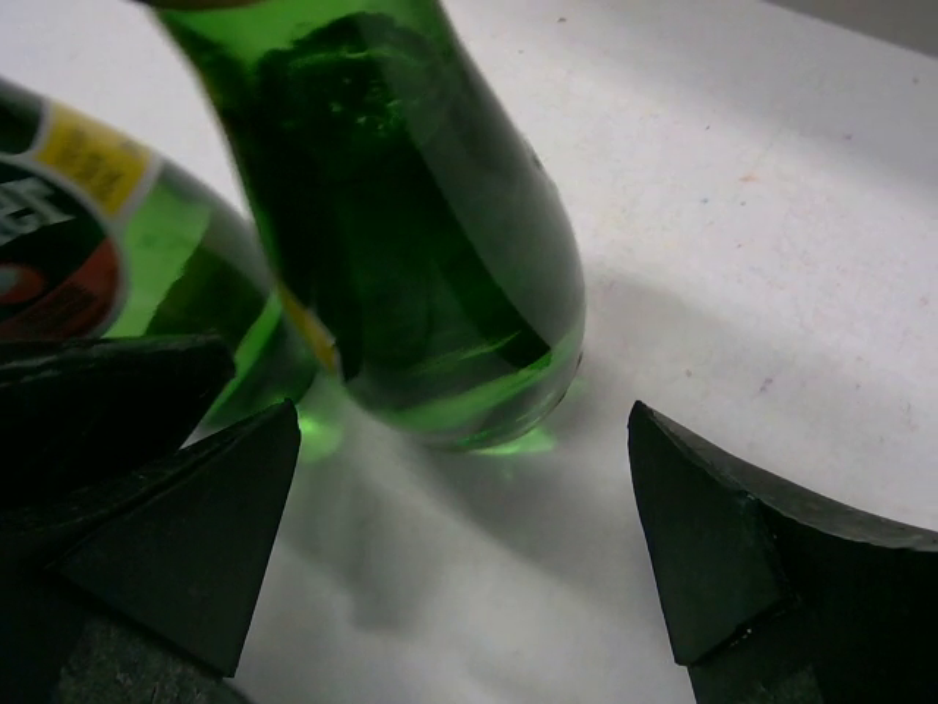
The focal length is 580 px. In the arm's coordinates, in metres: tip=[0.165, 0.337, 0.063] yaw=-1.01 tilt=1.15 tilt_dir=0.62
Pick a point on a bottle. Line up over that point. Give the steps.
Bottle: at (418, 241)
Spot straight below the gripper: (460, 420)
Gap right in the picture ≈ 0.009 m, ignoring height (the point only appears left of the landing spot because of the viewpoint)
Gap up in the picture ≈ 0.012 m
Picture right, in the arm's axes = (cos(yaw), sin(yaw)) = (cos(-1.01), sin(-1.01)) = (0.532, -0.847)
Picture up, in the arm's axes = (-sin(yaw), cos(yaw)) = (0.847, 0.532)
Move = gap right × picture right + gap up × picture up = 0.009 × (0.532, -0.847) + 0.012 × (0.847, 0.532) = (0.015, -0.001) m
Target = tip + move = (0.165, 0.337) + (0.015, -0.001) = (0.180, 0.336) m
Length of the move = √(0.015² + (-0.001)²) = 0.015 m
Lined up before the move (within 0.02 m)? 0.015 < 0.02, so yes
